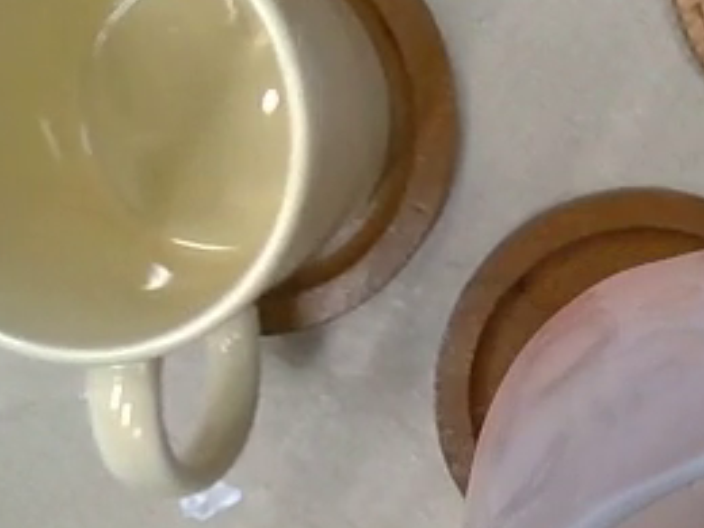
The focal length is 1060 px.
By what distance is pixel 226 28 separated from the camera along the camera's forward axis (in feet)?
0.896

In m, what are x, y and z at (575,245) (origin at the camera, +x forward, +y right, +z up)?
(0.267, 0.057, 0.005)

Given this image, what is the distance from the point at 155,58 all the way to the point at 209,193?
0.112 feet

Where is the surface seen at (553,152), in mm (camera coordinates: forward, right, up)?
(273, 52, 28)

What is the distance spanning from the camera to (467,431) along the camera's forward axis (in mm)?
277

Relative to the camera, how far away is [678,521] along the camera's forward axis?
183 millimetres

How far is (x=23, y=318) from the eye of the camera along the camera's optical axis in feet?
0.653

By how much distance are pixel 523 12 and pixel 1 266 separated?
0.138m

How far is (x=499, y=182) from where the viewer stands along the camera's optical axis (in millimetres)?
277

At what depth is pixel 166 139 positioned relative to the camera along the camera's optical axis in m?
0.278

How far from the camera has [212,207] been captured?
27.9cm

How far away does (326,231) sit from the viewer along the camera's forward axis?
234 millimetres

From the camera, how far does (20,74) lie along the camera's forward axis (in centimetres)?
24.1

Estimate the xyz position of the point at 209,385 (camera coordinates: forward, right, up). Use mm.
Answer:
(265, -33, -30)

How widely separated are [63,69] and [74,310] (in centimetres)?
7.6

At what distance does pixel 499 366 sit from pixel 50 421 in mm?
127
